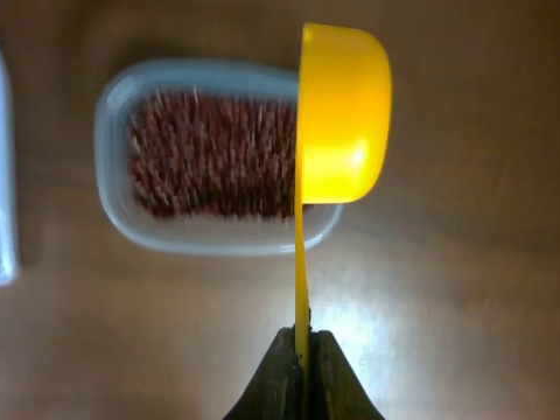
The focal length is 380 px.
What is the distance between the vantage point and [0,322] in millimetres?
332

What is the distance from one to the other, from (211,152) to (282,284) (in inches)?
5.78

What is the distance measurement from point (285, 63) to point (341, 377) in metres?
0.281

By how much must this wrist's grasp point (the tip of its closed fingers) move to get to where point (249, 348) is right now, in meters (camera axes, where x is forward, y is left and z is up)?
(0.279, 0.037, -0.101)

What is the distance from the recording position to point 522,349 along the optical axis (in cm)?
43.0

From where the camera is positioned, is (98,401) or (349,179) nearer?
(349,179)

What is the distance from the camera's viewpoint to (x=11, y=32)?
275 mm

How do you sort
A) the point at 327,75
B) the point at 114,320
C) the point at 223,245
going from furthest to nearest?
the point at 114,320, the point at 223,245, the point at 327,75

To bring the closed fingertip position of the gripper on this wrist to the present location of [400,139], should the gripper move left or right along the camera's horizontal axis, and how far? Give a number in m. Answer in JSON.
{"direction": "right", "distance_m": 0.102}

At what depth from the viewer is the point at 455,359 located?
418 mm

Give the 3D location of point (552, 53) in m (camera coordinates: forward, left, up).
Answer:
(0.334, -0.257, 0.148)

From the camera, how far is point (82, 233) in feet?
1.053

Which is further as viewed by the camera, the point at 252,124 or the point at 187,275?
the point at 187,275

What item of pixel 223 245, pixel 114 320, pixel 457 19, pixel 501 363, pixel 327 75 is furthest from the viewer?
pixel 501 363

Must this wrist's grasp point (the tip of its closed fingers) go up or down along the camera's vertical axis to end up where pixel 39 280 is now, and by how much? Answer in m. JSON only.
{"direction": "down", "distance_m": 0.023}

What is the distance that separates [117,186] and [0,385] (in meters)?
0.240

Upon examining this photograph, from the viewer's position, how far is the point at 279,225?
0.983 ft

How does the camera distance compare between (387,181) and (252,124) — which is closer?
(252,124)

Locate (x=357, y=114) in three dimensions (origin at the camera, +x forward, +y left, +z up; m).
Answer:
(0.117, -0.025, 0.030)

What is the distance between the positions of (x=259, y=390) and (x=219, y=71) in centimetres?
22.5

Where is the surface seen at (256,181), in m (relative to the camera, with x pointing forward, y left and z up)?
(0.296, 0.018, 0.022)

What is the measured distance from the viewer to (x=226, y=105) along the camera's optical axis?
27.1 centimetres

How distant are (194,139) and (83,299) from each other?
178 mm

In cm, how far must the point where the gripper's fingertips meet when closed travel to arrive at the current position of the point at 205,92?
21.0

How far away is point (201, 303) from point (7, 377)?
175 mm

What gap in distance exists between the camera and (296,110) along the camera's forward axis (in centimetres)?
28.1

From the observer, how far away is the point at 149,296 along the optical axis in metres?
0.344
